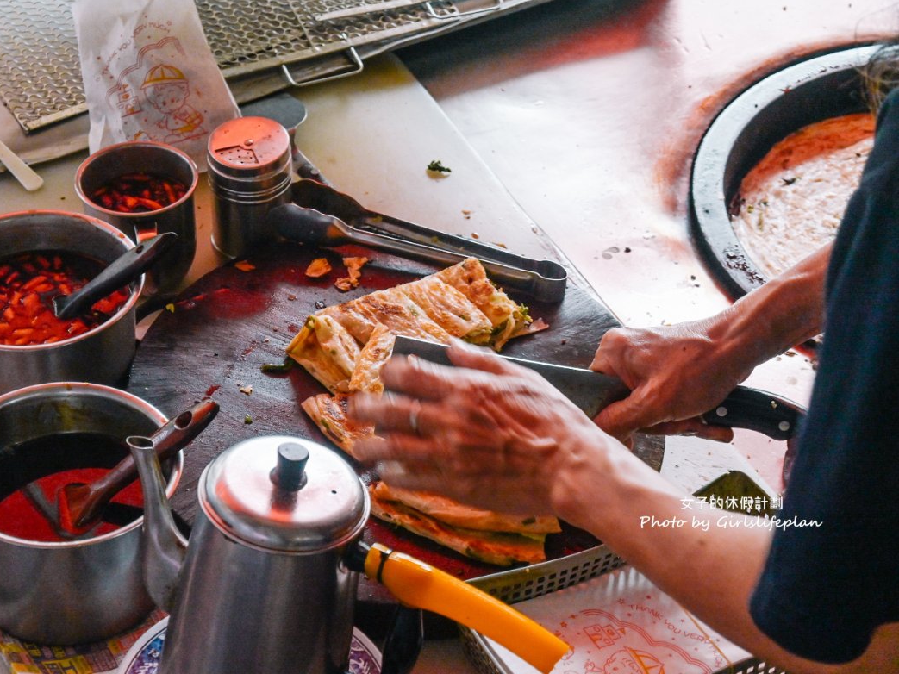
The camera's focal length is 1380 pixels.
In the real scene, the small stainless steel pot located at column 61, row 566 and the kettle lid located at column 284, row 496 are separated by 0.177 m, point to point.
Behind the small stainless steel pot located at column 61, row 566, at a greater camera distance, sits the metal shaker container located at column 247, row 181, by 0.289 m.
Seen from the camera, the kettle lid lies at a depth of 0.754 m.
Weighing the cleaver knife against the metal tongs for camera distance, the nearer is the cleaver knife.
